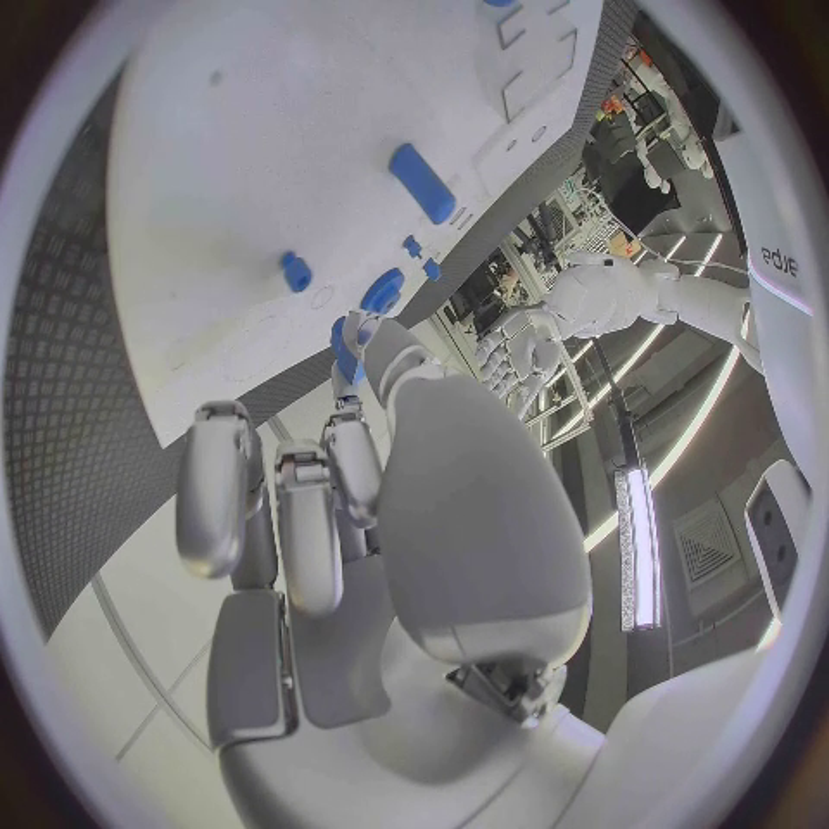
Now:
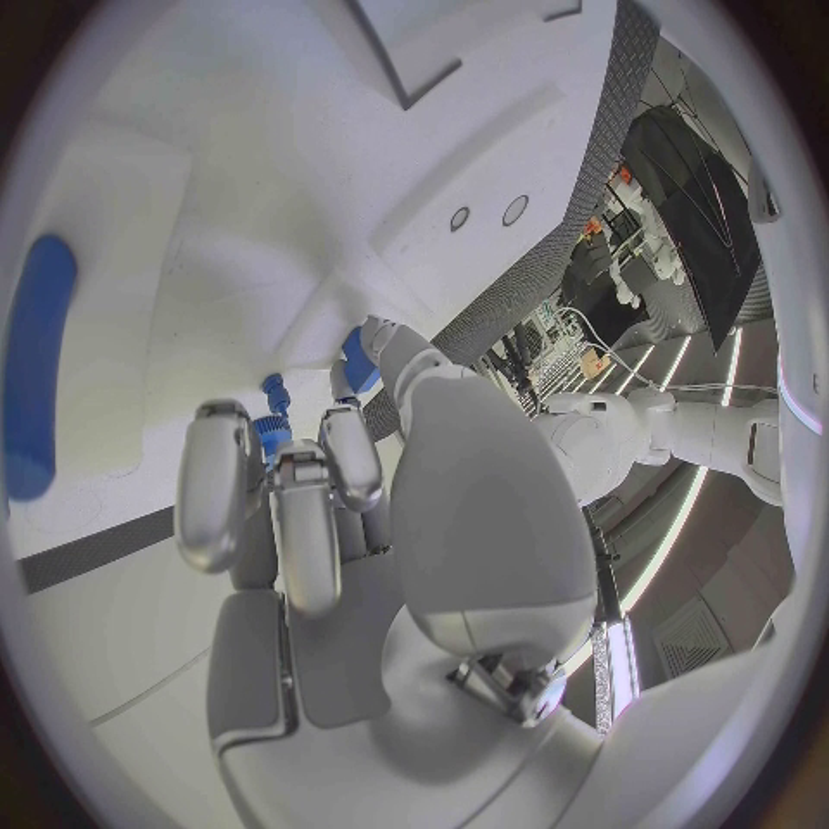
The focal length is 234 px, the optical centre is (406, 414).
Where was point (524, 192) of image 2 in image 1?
[543, 124]
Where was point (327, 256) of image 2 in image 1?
[456, 169]
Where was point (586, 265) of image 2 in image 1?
[609, 144]
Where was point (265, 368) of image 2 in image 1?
[411, 229]
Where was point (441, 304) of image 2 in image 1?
[493, 190]
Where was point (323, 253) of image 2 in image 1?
[456, 168]
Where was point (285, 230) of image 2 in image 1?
[449, 159]
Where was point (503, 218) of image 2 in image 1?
[531, 139]
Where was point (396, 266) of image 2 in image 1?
[479, 172]
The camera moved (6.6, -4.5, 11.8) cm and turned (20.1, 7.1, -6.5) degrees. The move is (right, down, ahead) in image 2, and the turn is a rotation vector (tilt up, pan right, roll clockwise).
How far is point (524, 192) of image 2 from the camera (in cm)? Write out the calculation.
In image 1: (543, 124)
Lens distortion: too large to triangulate
Depth ≈ 10.7 cm
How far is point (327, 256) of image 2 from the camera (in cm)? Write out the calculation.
In image 1: (456, 169)
Lens distortion: too large to triangulate
Depth ≈ 8.1 cm
